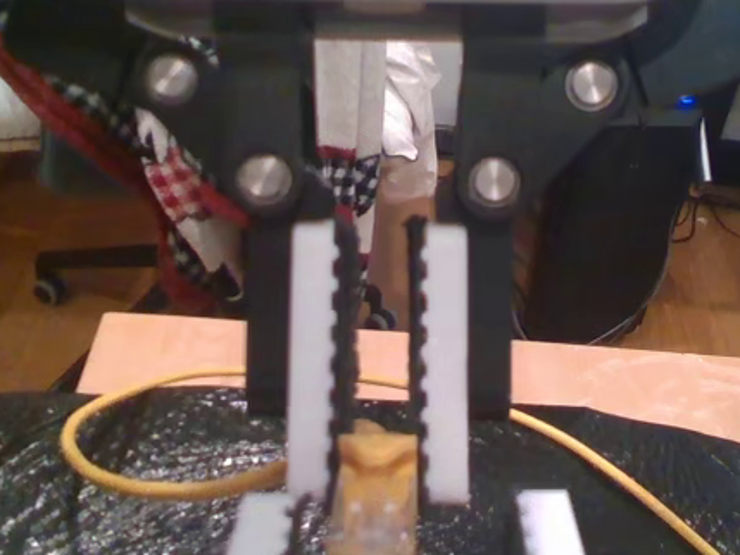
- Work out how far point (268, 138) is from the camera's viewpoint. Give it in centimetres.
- 14 cm
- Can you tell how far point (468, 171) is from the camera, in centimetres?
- 14 cm
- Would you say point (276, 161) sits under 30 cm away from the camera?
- yes
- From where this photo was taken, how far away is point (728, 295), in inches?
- 82 in
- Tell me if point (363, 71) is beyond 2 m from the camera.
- no
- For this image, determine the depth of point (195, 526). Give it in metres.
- 0.50 m
